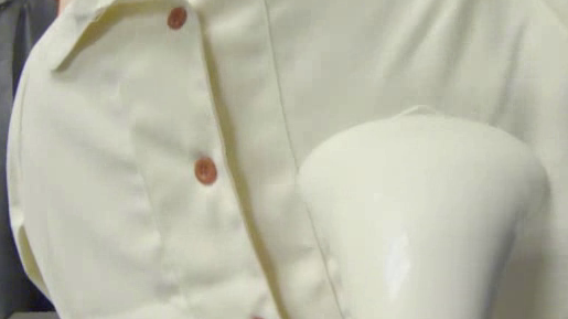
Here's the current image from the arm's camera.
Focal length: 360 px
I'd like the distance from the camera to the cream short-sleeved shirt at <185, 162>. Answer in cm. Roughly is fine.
Its depth is about 18 cm.
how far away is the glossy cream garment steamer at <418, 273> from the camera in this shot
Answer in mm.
The glossy cream garment steamer at <418, 273> sits about 92 mm away.
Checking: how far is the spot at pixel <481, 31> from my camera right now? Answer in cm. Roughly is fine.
Depth: 14 cm.
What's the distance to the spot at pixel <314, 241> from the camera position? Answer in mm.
Close to 172 mm.
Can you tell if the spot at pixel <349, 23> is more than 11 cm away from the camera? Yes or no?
Yes.
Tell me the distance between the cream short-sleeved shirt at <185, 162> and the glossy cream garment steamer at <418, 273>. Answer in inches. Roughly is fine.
Straight line: 5 in.
